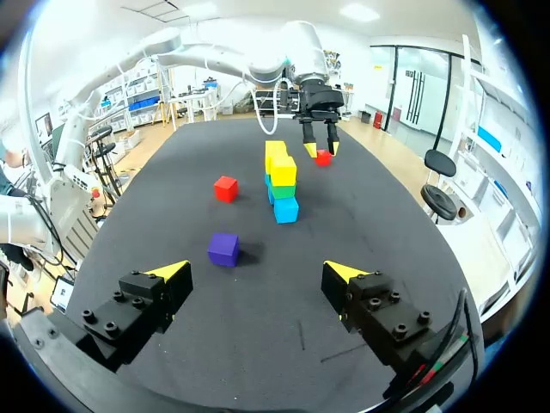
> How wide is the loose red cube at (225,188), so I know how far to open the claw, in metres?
Around 0.041 m, I'd say.
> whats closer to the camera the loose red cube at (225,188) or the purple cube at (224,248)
The purple cube, it seems.
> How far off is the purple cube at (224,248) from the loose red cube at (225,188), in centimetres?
11.6 cm
